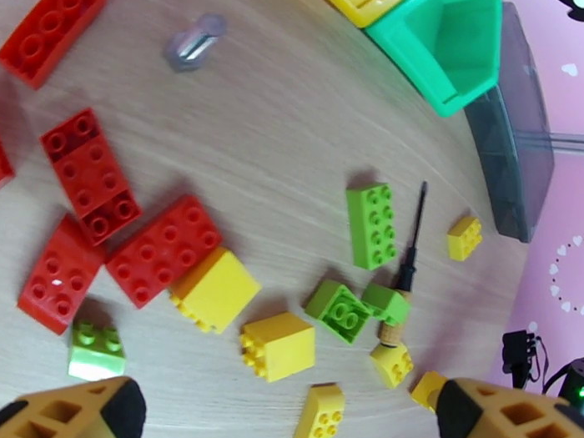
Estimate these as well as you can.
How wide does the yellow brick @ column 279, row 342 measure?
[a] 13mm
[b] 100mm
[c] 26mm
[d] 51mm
[d]
